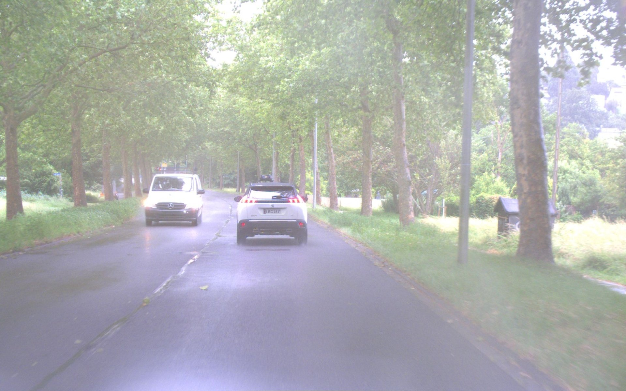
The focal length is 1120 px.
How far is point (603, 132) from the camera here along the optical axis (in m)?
7.92

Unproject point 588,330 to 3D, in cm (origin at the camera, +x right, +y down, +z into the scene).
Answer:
(269, 134, 1082)

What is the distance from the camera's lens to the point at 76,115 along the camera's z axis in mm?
59306

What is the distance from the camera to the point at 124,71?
47266 millimetres

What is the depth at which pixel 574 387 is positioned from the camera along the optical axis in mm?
8087

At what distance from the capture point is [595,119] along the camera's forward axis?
25.9 ft

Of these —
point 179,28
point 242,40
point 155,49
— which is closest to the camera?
point 179,28

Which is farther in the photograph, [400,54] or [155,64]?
[155,64]

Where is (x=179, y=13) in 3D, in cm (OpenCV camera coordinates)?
(-466, -626, 3957)

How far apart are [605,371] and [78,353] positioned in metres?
4.61

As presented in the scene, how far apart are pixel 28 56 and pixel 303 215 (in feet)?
53.3

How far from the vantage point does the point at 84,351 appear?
10028 millimetres

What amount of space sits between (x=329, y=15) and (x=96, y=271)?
2119cm

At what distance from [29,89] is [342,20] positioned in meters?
11.0

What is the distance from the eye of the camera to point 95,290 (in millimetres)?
15762

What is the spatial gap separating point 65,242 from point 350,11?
1520cm

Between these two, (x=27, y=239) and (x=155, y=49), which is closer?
(x=27, y=239)

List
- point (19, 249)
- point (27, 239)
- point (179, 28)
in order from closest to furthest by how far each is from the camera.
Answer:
point (19, 249) → point (27, 239) → point (179, 28)

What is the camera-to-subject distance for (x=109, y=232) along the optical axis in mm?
34243

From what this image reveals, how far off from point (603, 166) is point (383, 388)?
2299 mm

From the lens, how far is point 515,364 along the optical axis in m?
9.53

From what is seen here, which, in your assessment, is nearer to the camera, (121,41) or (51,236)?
(51,236)

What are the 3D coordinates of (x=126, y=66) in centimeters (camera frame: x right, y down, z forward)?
(-741, -498, 4495)
